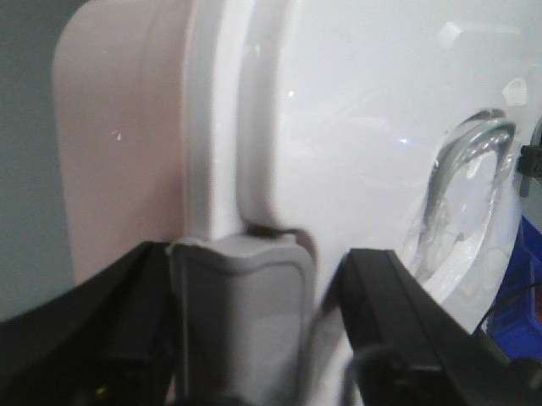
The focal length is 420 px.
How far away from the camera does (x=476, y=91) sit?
6.42 inches

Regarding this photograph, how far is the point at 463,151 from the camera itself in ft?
0.565

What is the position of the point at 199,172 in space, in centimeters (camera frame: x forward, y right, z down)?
(8.9, -1.3, -0.2)

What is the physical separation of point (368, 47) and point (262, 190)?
0.045 metres

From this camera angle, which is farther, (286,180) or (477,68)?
(477,68)

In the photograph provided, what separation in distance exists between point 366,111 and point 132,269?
70 mm

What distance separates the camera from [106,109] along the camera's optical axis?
4.19 inches

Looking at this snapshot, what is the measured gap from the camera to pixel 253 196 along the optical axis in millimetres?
90

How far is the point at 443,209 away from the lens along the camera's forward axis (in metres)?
0.184

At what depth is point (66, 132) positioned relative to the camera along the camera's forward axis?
124 millimetres

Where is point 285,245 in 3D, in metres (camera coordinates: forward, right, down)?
(0.091, 0.006, 0.013)

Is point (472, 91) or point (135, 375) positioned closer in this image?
point (135, 375)

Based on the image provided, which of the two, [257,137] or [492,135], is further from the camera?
[492,135]

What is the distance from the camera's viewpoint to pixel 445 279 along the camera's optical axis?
0.239m

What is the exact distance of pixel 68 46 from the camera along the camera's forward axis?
0.387 ft

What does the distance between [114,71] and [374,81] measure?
0.065 meters

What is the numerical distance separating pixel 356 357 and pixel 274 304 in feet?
0.067

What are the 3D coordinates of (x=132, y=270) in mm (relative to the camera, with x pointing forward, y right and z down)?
(92, -28, 19)

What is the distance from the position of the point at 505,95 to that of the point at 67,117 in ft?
0.600

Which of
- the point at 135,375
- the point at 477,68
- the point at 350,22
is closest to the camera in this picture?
the point at 135,375

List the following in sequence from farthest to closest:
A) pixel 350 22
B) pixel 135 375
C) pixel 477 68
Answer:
pixel 477 68 > pixel 350 22 > pixel 135 375

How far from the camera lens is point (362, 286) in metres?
0.095

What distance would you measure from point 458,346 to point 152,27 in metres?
0.087
